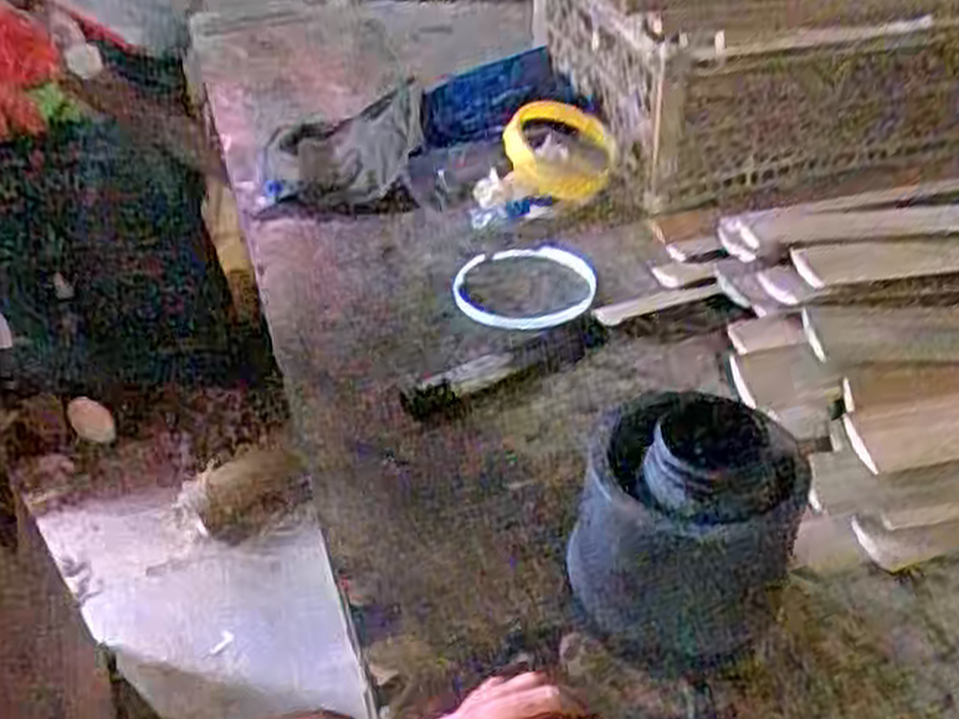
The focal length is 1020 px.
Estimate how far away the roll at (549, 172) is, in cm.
85.6
